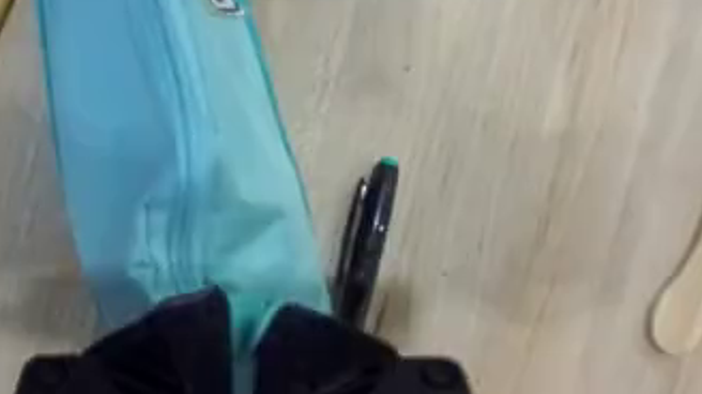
Question: Please determine whether the spot at (7, 50) is closer to the camera than the spot at (596, 172).
Answer: Yes

Question: Estimate, in the real 3D scene, the distance from the spot at (474, 99) to the spot at (7, 50). Give it in cm. Answer in a sentence.
Answer: The direct distance between the spot at (474, 99) and the spot at (7, 50) works out to 19.4 centimetres.

Question: From where the camera sits, does the spot at (474, 99) lie nearer than the spot at (1, 157)?
Answer: No

Question: Give an estimate of the distance between the spot at (576, 356) and the spot at (685, 221). Give it in cm. Answer in a sentence.
Answer: Between the spot at (576, 356) and the spot at (685, 221), the distance is 7.7 centimetres.

Question: How far away from the viewer does the spot at (685, 221) sit (cm)? Answer in a sentence.
Answer: From the lens, the spot at (685, 221) is about 36.9 centimetres away.

Question: I'd like the distance from the camera to the spot at (638, 63). Give it in cm. Answer in a sentence.
Answer: The distance between the lens and the spot at (638, 63) is 36.5 centimetres.

